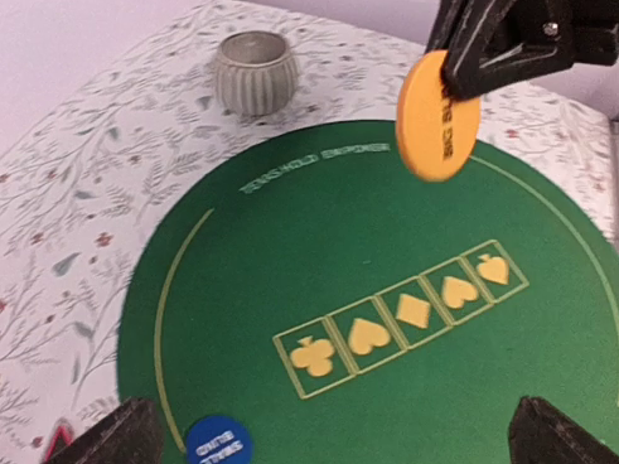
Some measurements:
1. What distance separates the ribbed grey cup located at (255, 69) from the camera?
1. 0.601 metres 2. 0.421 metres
2
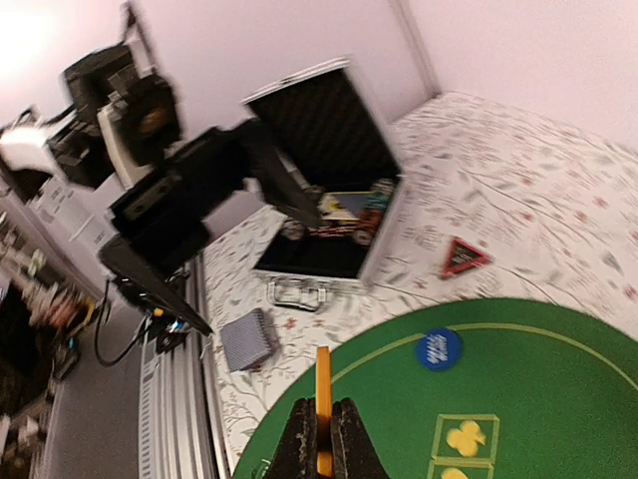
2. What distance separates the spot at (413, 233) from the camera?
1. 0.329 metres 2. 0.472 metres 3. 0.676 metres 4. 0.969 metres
2
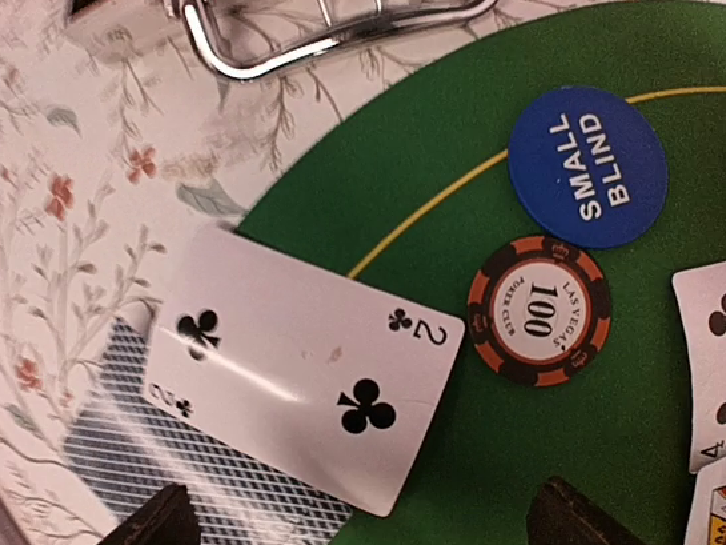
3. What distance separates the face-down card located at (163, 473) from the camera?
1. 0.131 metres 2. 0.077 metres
1
